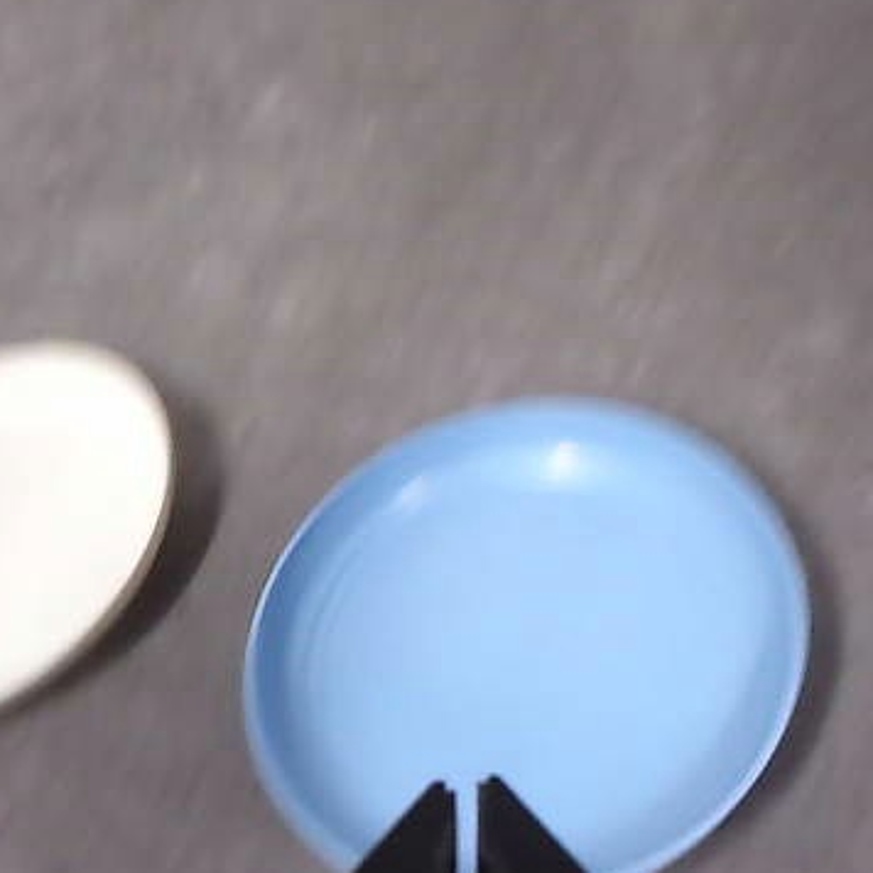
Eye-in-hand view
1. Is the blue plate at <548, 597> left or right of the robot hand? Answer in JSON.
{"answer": "right"}
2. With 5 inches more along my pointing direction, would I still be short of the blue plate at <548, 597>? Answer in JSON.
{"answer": true}
